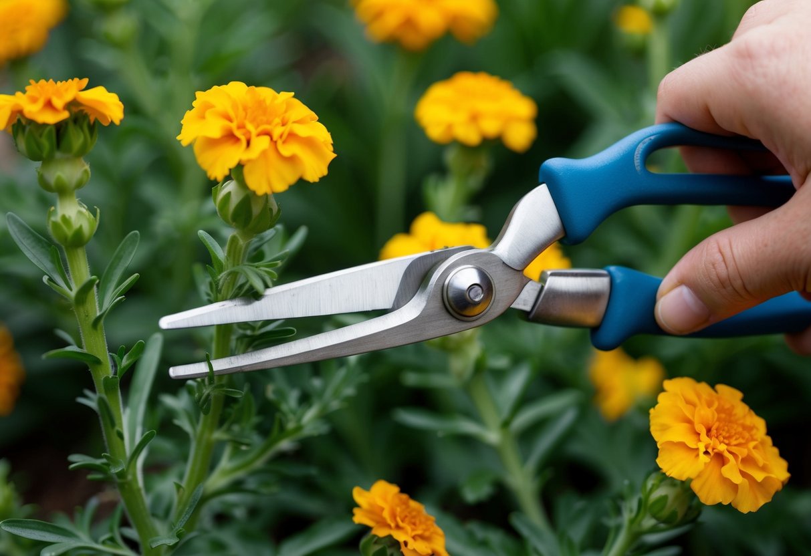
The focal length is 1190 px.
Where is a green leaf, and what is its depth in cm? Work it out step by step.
Location: (142, 387)
Edges: (128, 446), (156, 332)
Apparent span = sqrt((156 - 128)**2 + (446 - 332)**2) = 117 px
Real span ~ 4.2 cm
Distance from the camera = focal length * real span / apparent span = 1190 * 4.2 / 117 = 42.7 cm
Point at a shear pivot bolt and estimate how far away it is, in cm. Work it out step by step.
Location: (468, 293)
Edges: (460, 319), (476, 266)
Apparent span = sqrt((476 - 460)**2 + (319 - 266)**2) = 55 px
Real span ~ 1.8 cm
Distance from the camera = focal length * real span / apparent span = 1190 * 1.8 / 55 = 38.9 cm
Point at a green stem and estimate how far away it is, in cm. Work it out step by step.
Location: (218, 399)
Edges: (186, 528), (238, 232)
Apparent span = sqrt((238 - 186)**2 + (528 - 232)**2) = 301 px
Real span ~ 10.0 cm
Distance from the camera = focal length * real span / apparent span = 1190 * 10.0 / 301 = 39.5 cm
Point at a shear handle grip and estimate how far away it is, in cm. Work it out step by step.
Location: (646, 186)
Edges: (541, 182), (787, 177)
Apparent span = sqrt((787 - 541)**2 + (182 - 177)**2) = 246 px
Real span ~ 8.4 cm
Distance from the camera = focal length * real span / apparent span = 1190 * 8.4 / 246 = 40.6 cm
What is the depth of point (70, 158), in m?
0.362
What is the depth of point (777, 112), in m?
0.374
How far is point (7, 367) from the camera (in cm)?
53.6
